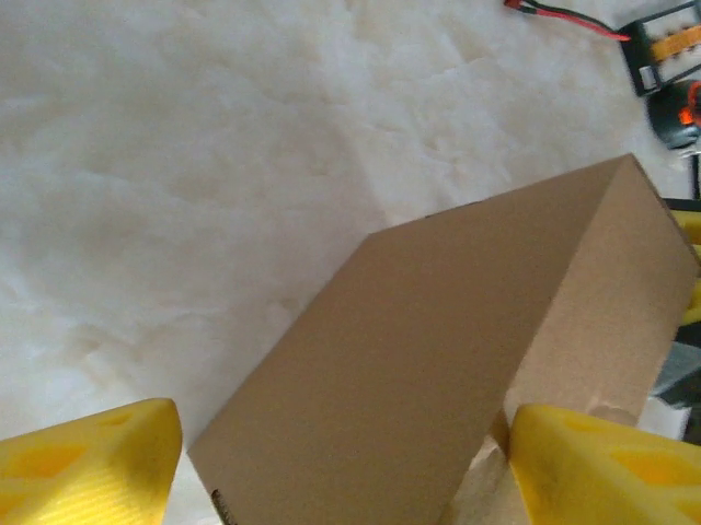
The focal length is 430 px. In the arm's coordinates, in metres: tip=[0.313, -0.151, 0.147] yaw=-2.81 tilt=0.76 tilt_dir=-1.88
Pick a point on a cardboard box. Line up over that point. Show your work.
Cardboard box: at (543, 292)
Going straight down, the gripper lands at: (212, 366)
Offset right in the image ~ 0.047 m
Offset up in the image ~ 0.029 m
Image right, in the arm's axes = (cos(yaw), sin(yaw)) = (cos(-2.81), sin(-2.81)) = (-0.946, -0.326)
Image up, in the arm's axes = (-sin(yaw), cos(yaw)) = (0.326, -0.946)
Move = offset right * image right + offset up * image up = 0.047 * (-0.946, -0.326) + 0.029 * (0.326, -0.946) = (-0.035, -0.043) m
Goal = tip + move = (0.313, -0.151) + (-0.035, -0.043) = (0.278, -0.194) m
Distance to move = sqrt((-0.035)**2 + (-0.043)**2) = 0.055 m
Already lined up (within 0.02 m)? 0.055 >= 0.02, so no
